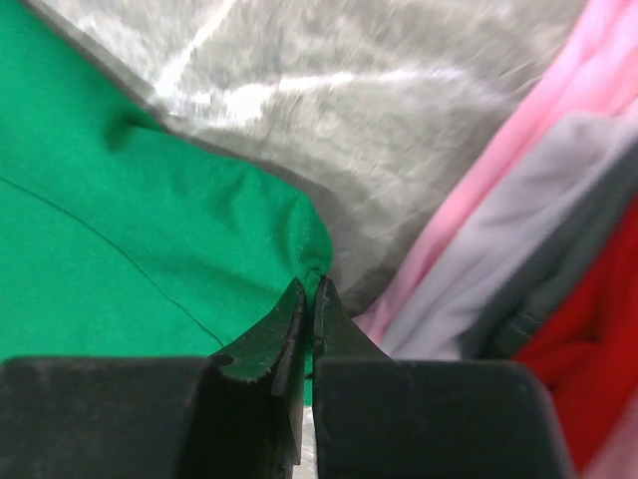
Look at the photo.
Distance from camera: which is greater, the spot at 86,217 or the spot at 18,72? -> the spot at 86,217
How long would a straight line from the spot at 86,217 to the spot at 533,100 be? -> approximately 18.4 centimeters
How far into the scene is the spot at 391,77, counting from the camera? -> approximately 14.3 centimeters
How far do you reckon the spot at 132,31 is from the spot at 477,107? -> approximately 12.9 centimeters
